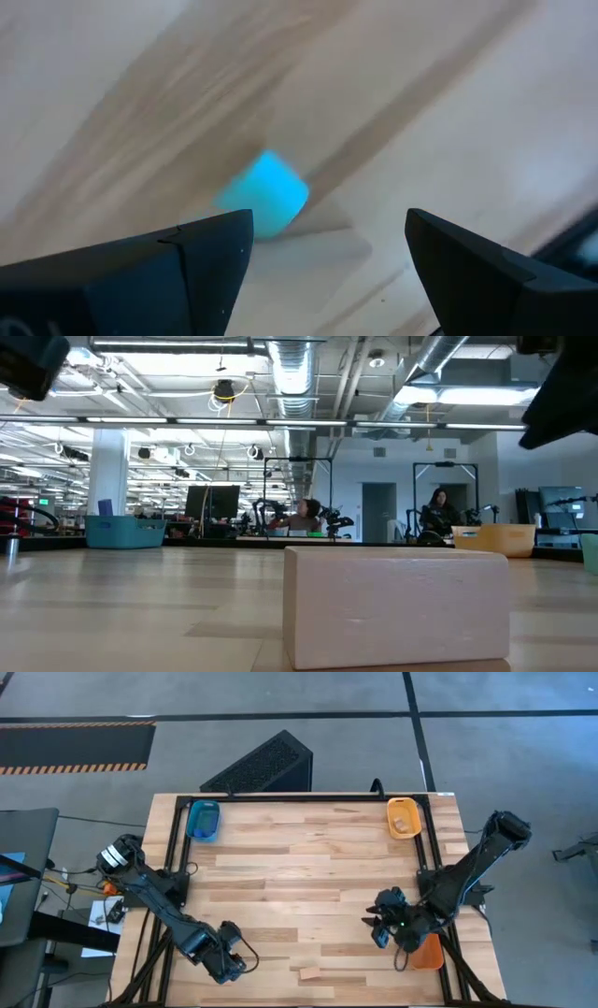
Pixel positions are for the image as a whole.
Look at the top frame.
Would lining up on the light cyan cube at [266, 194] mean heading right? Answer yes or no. no
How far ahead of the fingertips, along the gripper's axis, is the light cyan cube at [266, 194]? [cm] 3.2 cm more.
